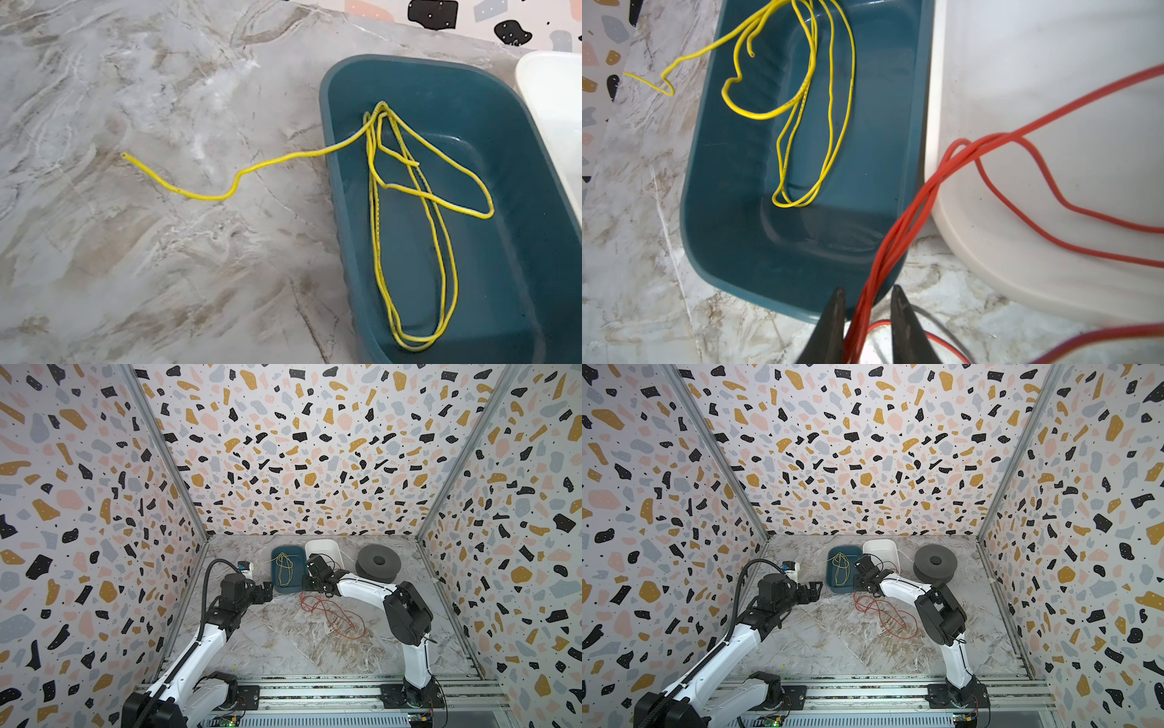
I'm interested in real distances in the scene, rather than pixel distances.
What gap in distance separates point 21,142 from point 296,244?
185 mm

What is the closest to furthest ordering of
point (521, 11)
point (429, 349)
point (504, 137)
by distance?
point (429, 349)
point (504, 137)
point (521, 11)

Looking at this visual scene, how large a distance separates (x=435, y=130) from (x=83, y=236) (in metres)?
0.268

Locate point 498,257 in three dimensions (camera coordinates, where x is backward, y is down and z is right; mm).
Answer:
(-324, 52, 161)

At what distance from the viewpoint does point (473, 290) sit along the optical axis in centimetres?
30.6

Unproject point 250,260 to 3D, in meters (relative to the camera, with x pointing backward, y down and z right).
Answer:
(-0.318, 0.050, -0.024)

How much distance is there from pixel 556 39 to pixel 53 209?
0.527 m

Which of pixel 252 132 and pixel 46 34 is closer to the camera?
pixel 252 132

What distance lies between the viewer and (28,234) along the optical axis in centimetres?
32.2

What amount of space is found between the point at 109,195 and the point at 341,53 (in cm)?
23.4

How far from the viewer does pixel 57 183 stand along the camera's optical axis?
34.5 centimetres

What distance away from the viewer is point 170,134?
1.242 ft

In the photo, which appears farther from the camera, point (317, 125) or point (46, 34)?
point (46, 34)

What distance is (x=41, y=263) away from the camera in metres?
0.310

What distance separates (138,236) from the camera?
1.064 ft

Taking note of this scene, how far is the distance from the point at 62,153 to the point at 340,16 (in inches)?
10.76

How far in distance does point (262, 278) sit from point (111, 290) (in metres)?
0.085

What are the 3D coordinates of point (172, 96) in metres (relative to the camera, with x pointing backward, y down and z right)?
(-0.401, -0.056, -0.082)

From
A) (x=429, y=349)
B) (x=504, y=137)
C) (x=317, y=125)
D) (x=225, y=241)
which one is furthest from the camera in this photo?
(x=317, y=125)

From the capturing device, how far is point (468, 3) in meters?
0.502

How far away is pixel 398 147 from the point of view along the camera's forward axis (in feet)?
1.255

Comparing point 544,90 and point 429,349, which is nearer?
point 429,349

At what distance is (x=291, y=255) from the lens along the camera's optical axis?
12.65 inches
